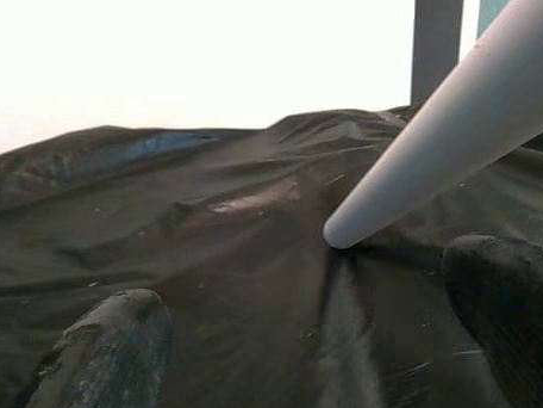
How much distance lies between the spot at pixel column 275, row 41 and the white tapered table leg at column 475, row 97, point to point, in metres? ~0.458 m
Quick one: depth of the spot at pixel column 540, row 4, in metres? ~0.095 m
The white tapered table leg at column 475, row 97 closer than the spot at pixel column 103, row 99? Yes
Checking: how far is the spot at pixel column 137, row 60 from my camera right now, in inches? ~21.9 in
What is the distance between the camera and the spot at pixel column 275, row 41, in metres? ~0.541 m
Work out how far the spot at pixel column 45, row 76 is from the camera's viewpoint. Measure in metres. ~0.570 m
